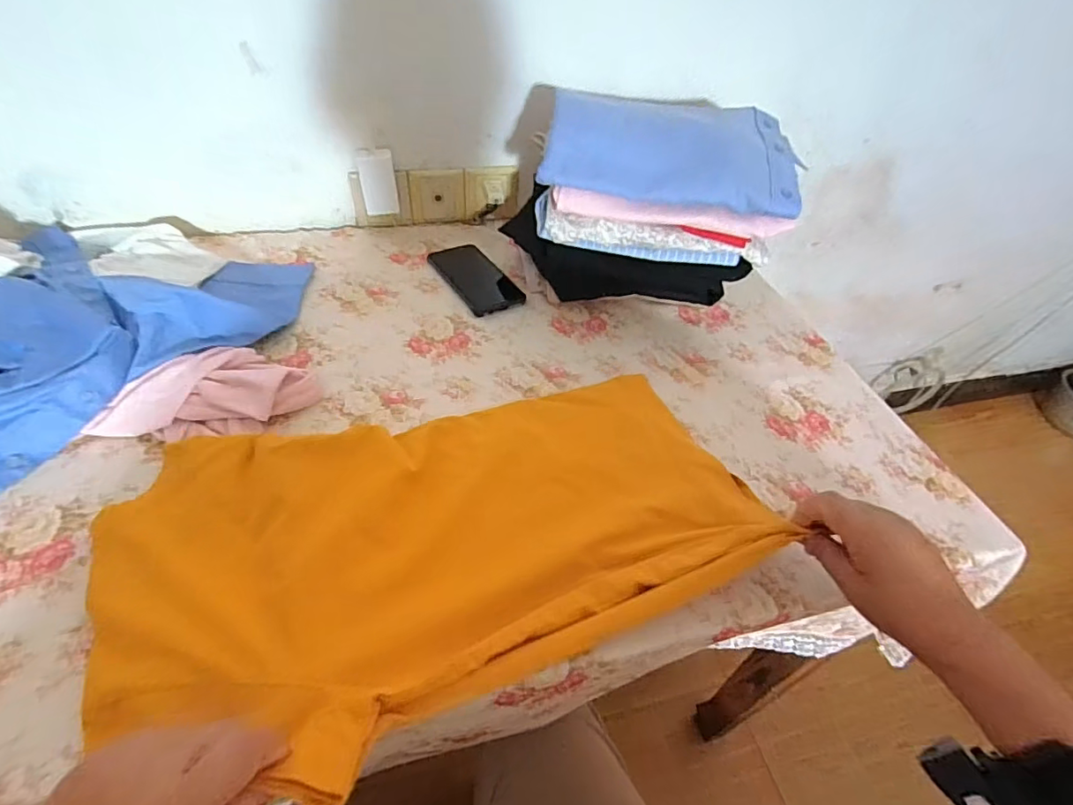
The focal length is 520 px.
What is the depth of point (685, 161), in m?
0.594
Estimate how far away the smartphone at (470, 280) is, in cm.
74.3
